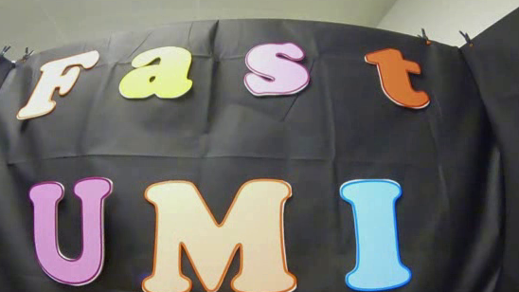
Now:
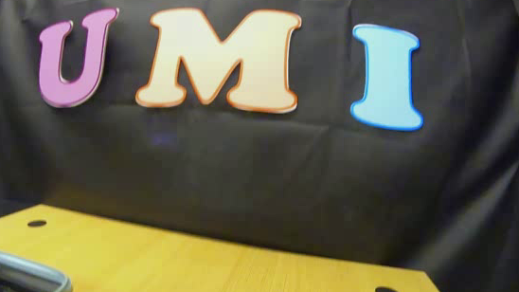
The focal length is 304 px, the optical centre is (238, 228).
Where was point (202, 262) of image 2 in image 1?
out of view
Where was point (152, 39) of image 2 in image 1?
[150, 218]
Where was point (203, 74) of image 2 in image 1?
[205, 262]
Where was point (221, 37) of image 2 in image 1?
[217, 218]
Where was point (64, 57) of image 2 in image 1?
[60, 227]
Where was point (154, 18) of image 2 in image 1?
[148, 192]
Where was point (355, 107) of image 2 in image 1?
[350, 277]
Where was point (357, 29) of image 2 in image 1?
[344, 188]
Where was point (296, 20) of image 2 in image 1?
[287, 189]
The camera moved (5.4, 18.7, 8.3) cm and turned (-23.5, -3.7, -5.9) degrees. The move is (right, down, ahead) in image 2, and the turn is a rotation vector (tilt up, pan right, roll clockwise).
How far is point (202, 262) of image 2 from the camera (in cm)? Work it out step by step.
Same point in image 1: out of view, so can't triangulate
Estimated depth ≈ 63.1 cm
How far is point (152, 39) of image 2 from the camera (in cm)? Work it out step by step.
Same point in image 1: (150, 218)
Lens distortion: too large to triangulate
Estimated depth ≈ 60.5 cm
